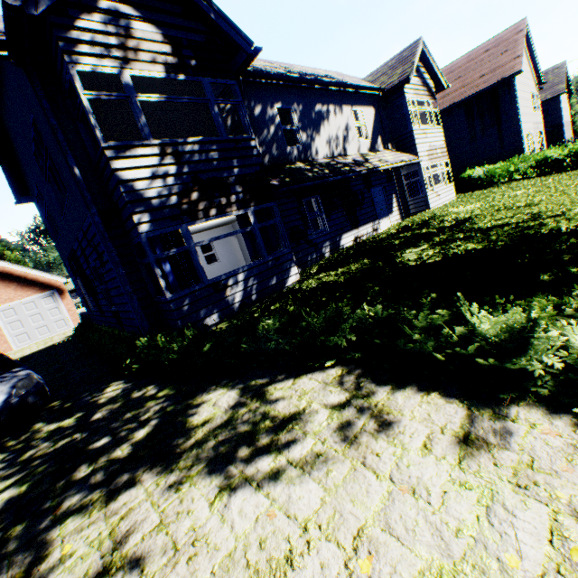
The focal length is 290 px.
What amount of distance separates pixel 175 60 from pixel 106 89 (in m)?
8.56

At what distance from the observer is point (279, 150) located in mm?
10727

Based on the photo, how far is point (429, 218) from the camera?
13.5 metres

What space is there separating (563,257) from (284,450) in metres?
6.27

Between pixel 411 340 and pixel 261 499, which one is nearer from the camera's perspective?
pixel 261 499

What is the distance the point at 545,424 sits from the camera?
2.66 meters

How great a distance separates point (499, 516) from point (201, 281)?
6.70m

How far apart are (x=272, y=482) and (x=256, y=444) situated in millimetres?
558

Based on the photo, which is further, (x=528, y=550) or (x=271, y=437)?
(x=271, y=437)

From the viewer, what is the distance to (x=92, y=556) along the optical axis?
8.40 ft

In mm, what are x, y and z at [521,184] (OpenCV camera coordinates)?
(13730, -6158, 17062)

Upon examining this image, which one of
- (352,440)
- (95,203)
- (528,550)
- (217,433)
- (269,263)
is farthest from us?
(269,263)

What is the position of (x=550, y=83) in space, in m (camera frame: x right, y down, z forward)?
(36.19, -28.44, 40.00)

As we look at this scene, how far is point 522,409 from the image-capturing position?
288 cm

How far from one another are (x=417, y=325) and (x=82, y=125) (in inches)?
328

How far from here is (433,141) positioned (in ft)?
55.5

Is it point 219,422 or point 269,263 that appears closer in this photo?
point 219,422

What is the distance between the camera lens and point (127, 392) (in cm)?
613

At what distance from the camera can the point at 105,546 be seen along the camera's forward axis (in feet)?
8.59

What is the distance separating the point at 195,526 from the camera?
259 centimetres

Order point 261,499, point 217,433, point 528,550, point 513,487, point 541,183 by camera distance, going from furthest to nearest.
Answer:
1. point 541,183
2. point 217,433
3. point 261,499
4. point 513,487
5. point 528,550

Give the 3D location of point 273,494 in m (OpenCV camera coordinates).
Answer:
(-0.15, 1.91, 2.69)

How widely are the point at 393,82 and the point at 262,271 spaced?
13.5 meters
